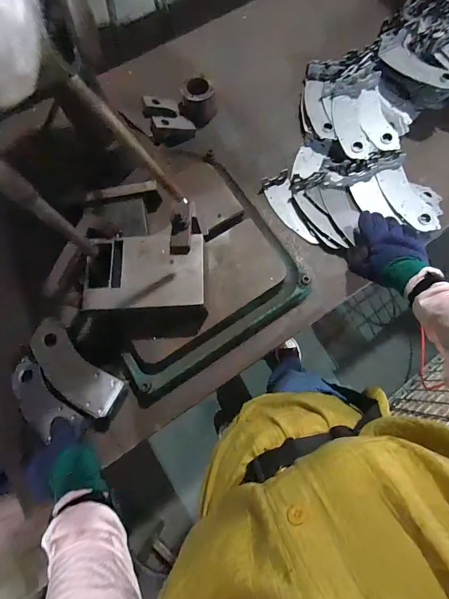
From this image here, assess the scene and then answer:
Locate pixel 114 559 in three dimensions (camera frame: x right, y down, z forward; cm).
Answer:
(-12.5, 30.2, 40.9)

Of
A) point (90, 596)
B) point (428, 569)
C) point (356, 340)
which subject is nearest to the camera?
point (428, 569)

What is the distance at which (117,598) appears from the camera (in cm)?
36.7

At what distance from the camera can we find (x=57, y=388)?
0.562 m

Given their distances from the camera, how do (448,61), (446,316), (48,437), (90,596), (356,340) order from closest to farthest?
1. (90,596)
2. (446,316)
3. (48,437)
4. (448,61)
5. (356,340)

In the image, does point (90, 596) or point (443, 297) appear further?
point (443, 297)

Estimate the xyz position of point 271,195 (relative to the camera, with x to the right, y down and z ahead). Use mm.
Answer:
(106, -229, 689)

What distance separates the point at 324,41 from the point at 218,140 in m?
0.401

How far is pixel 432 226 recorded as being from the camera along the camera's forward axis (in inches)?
24.49

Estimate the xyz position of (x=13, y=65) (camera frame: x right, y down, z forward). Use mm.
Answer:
(-59, -66, 94)

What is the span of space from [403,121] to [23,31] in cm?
79.6

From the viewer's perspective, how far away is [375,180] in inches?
26.57

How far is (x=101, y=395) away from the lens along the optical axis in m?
0.560

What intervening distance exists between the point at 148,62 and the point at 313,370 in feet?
3.765

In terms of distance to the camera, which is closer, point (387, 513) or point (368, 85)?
point (387, 513)

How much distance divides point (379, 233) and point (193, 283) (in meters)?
0.352

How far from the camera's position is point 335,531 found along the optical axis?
0.661ft

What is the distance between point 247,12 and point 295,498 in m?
0.948

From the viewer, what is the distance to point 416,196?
649 millimetres

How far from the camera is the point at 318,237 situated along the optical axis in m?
0.650

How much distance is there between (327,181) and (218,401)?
94.7cm

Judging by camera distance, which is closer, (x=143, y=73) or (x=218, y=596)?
(x=218, y=596)

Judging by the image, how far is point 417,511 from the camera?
0.598 feet
